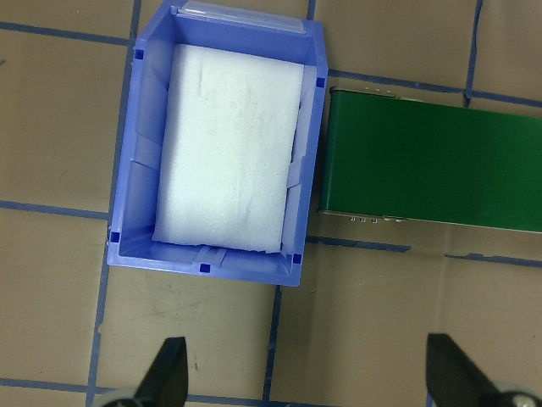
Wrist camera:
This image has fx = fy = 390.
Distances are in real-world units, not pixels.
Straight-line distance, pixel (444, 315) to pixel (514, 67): 0.382 m.
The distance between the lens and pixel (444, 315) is 0.576 m.
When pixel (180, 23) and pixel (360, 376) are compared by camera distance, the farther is pixel (360, 376).
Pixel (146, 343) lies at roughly 0.541 m from the camera.
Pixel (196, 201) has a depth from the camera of 0.512 m.
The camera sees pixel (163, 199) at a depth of 0.508 m.
